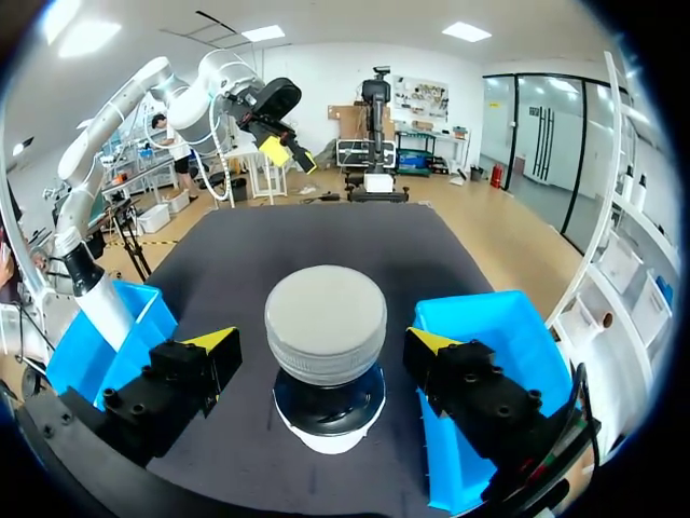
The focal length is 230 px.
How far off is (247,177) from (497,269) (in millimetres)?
3492

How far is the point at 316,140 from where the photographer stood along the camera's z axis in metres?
3.868

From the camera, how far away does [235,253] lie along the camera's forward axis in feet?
1.461

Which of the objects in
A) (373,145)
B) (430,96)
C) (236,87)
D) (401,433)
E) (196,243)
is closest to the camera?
(401,433)

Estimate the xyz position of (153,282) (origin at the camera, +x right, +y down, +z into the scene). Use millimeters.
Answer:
(-371, 61, 363)

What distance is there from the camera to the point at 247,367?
0.241m

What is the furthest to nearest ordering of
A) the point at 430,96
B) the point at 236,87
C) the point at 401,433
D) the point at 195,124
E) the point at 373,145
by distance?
the point at 430,96
the point at 373,145
the point at 195,124
the point at 236,87
the point at 401,433

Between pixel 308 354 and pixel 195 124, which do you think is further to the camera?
pixel 195 124

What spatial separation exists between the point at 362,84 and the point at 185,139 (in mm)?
2270

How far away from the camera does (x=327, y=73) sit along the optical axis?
10.324 feet

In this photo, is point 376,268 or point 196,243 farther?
point 196,243

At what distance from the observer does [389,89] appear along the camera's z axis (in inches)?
75.36

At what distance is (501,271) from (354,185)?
2.017 m

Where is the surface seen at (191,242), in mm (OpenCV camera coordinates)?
(-349, -26, 487)

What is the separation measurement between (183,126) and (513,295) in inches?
25.17

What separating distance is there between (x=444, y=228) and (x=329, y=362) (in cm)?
53.7

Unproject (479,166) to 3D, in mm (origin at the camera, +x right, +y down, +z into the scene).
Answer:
(2896, -1702, 3604)

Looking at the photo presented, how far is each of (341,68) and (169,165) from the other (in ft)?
10.817

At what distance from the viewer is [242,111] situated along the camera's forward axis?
318mm

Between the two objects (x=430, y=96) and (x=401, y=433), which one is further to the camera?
(x=430, y=96)

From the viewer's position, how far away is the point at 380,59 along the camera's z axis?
2.949 metres

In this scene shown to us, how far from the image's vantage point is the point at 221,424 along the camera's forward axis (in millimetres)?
174

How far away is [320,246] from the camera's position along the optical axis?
459 mm
